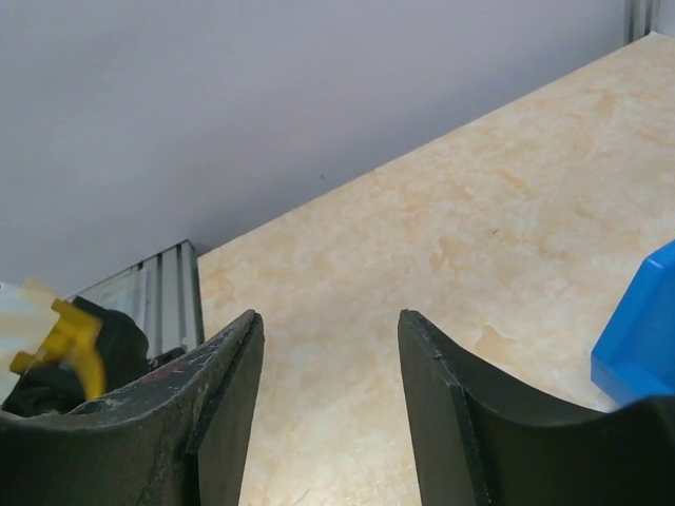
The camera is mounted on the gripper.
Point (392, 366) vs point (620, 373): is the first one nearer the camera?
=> no
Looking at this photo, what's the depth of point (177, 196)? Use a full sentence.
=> Looking through the camera, point (177, 196) is about 61 cm away.
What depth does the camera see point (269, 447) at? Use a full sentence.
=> Point (269, 447) appears at a camera distance of 37 cm.
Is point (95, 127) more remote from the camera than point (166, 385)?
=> yes
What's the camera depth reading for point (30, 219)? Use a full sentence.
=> Measured from the camera, point (30, 219) is 57 cm away.
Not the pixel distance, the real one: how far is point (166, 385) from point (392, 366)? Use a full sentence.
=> As the crow flies, point (166, 385) to point (392, 366) is 31 cm.
